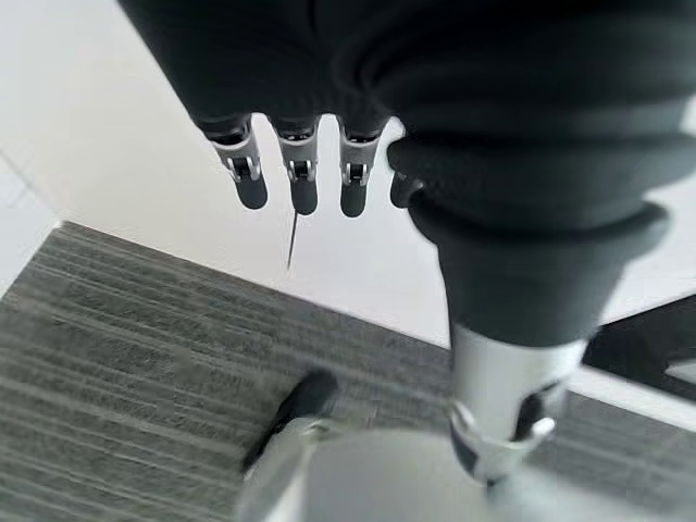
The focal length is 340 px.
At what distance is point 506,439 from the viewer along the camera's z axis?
8.9 centimetres

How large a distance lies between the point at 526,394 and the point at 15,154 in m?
0.64

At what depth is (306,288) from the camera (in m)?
0.58

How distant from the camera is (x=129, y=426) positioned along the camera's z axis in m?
0.50

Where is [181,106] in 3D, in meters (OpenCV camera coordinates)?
(-0.153, -0.153, 0.299)

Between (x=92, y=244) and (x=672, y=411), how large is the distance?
107.5 centimetres

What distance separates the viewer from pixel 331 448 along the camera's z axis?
134 mm

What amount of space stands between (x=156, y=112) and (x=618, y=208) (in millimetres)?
374

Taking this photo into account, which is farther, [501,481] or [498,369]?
[501,481]

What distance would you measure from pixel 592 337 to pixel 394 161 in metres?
0.52

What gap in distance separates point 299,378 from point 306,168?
47.2 centimetres

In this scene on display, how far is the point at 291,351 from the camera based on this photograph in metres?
0.58

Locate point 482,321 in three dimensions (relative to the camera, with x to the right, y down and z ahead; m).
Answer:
(0.026, 0.008, 0.070)

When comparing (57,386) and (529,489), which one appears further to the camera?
(57,386)

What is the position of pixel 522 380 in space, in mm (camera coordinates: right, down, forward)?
(37, 22, 75)

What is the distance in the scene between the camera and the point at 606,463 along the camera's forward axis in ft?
2.05

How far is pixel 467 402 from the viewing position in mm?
88

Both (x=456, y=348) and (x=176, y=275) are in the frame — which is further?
(x=176, y=275)

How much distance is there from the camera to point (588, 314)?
0.06m

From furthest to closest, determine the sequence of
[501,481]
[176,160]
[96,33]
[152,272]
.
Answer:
[152,272]
[176,160]
[96,33]
[501,481]

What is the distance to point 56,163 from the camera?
0.44 m

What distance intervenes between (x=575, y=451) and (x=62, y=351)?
0.88 m

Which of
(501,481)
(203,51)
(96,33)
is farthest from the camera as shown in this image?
(96,33)
